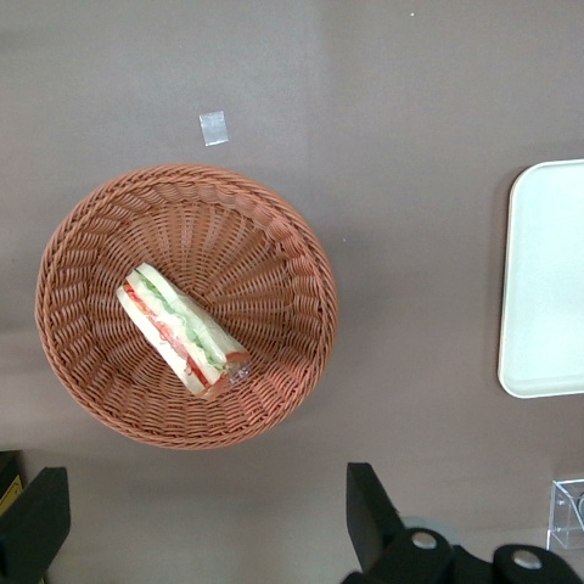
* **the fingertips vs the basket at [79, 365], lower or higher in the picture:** Lower
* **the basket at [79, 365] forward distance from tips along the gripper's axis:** 32.3 centimetres
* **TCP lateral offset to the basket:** 15.3 centimetres to the left
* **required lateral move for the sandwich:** Left
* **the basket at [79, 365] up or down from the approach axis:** Down
